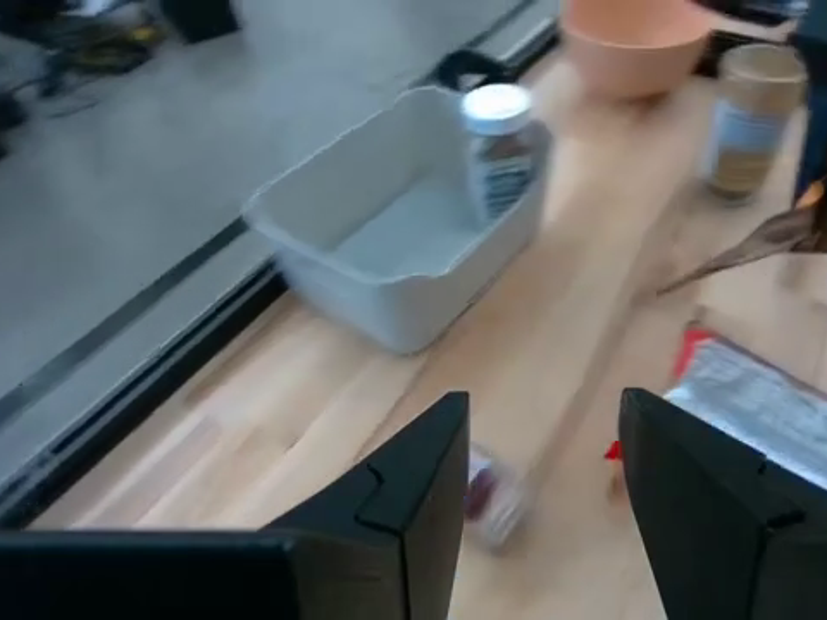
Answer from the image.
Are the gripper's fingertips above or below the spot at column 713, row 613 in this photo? above
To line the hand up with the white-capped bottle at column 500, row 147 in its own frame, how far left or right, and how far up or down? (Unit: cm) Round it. left 1 centimeter, up 3 centimeters
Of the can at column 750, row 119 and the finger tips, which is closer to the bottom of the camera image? the finger tips
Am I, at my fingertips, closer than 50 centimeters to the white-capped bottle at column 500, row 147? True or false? true
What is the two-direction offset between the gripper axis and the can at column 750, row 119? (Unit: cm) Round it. right 18 centimeters / up 5 centimeters
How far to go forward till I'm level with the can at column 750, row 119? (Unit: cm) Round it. 34 centimeters
